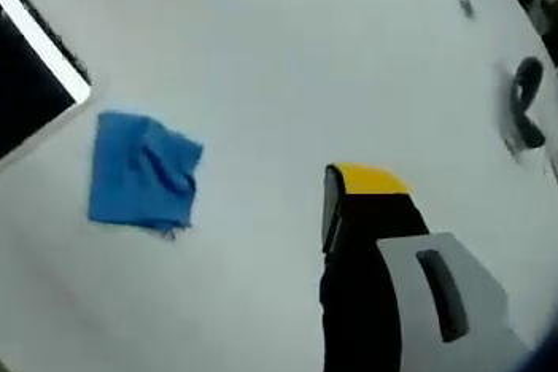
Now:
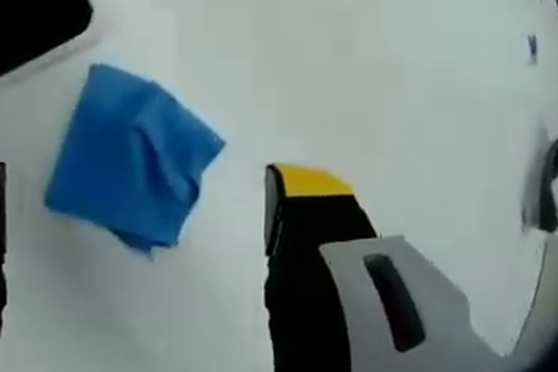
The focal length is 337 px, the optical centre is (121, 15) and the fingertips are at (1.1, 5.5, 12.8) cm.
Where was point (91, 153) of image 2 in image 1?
[114, 174]
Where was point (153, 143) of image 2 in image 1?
[156, 157]
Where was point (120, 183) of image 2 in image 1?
[139, 191]
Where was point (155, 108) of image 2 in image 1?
[152, 134]
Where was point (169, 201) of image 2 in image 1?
[177, 195]
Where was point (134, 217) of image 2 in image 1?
[155, 210]
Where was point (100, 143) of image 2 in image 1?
[119, 167]
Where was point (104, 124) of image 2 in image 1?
[118, 153]
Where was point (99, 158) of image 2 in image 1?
[121, 177]
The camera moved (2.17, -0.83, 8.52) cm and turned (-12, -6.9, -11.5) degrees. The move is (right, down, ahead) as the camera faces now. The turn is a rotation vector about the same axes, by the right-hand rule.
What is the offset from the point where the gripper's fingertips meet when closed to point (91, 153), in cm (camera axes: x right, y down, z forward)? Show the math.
Match in image 1: (114, 174)
Lens distortion: too large to triangulate
Depth: about 17.9 cm
Right of the camera: about -1.7 cm
Down from the camera: about 7.8 cm
From the fingertips = (right, down, depth) - fingertips = (-1.7, 7.8, 17.9) - (1.1, 5.5, 12.8) = (-2.8, 2.3, 5.1) cm
Would the fingertips close on that exact spot? no
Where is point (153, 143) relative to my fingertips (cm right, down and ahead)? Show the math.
Match in image 1: (156, 157)
Lens distortion: too large to triangulate
Depth: about 17.4 cm
Right of the camera: about 1.8 cm
Down from the camera: about 7.0 cm
From the fingertips = (right, down, depth) - fingertips = (1.8, 7.0, 17.4) - (1.1, 5.5, 12.8) = (0.7, 1.5, 4.6) cm
Would the fingertips close on that exact spot? no
